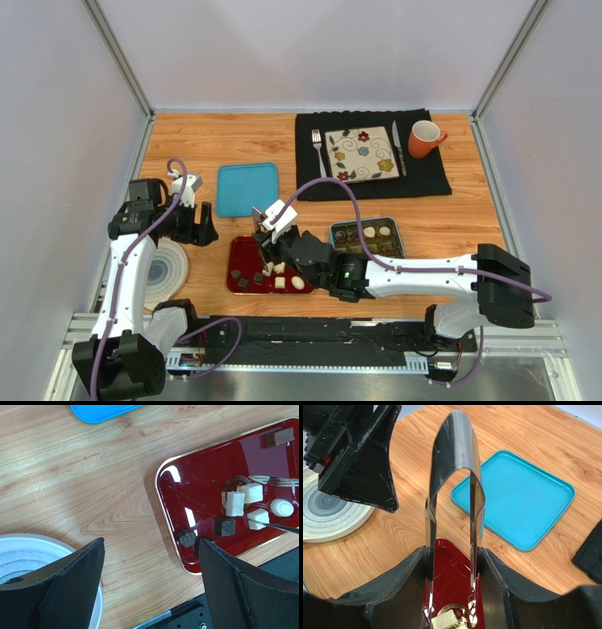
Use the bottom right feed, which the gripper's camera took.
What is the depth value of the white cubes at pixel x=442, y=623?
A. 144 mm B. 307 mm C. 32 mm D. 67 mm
B.

